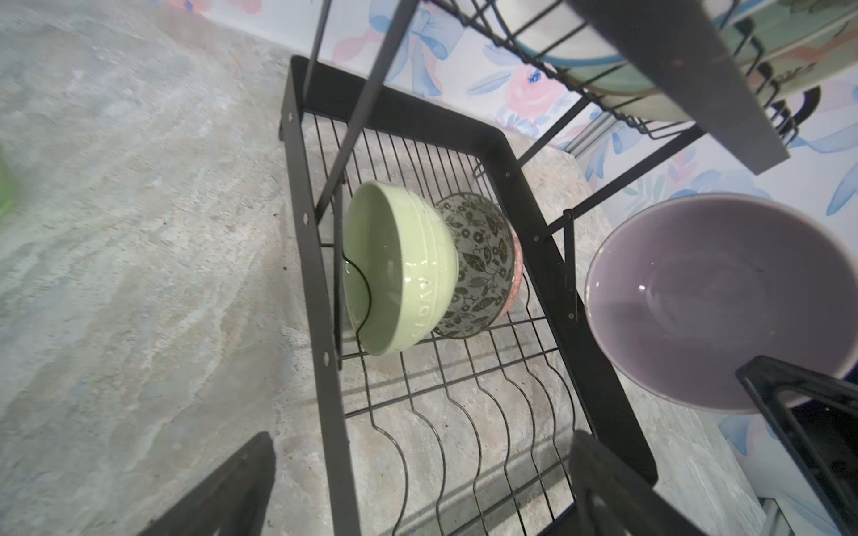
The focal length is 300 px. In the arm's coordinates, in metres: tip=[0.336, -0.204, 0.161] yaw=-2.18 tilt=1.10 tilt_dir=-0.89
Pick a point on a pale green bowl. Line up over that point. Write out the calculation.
Pale green bowl: at (404, 269)
Where the gripper would land: (340, 461)
Error right in the image ≈ 0.008 m
Error up in the image ≈ 0.083 m
Image right, in the arm's axes = (cos(yaw), sin(yaw)) = (cos(-2.18), sin(-2.18)) = (-0.572, -0.820)
Image up, in the arm's axes = (-sin(yaw), cos(yaw)) = (0.820, -0.572)
Move = error right * image right + error up * image up = 0.008 * (-0.572, -0.820) + 0.083 * (0.820, -0.572) = (0.063, -0.054) m
Target = tip + move = (0.336, -0.204) + (0.063, -0.054) = (0.399, -0.258) m
Distance to move = sqrt(0.063^2 + (-0.054)^2) = 0.083 m
Lined up before moving (within 0.02 m)? 0.083 >= 0.02, so no
